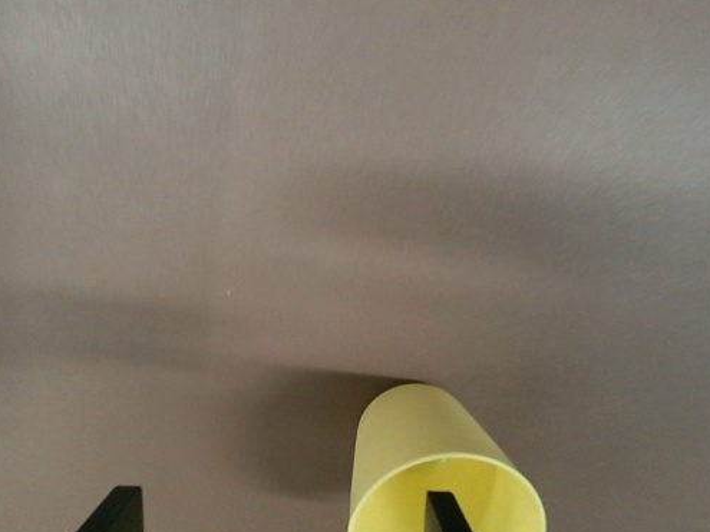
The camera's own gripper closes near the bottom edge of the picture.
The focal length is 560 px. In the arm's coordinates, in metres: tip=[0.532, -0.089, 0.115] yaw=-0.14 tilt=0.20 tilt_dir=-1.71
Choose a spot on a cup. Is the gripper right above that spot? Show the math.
Cup: at (420, 443)
Spot straight below the gripper: (297, 373)
Gap right in the picture ≈ 0.048 m
Gap up in the picture ≈ 0.001 m
Picture right, in the arm's axes = (cos(yaw), sin(yaw)) = (cos(-0.14), sin(-0.14)) = (0.990, -0.140)
Picture up, in the arm's axes = (-sin(yaw), cos(yaw)) = (0.140, 0.990)
Move = gap right * picture right + gap up * picture up = 0.048 * (0.990, -0.140) + 0.001 * (0.140, 0.990) = (0.048, -0.006) m
Target = tip + move = (0.532, -0.089) + (0.048, -0.006) = (0.580, -0.095) m
Distance to move = sqrt(0.048^2 + (-0.006)^2) = 0.048 m
Lined up (within 0.02 m)? 0.048 >= 0.02, so no
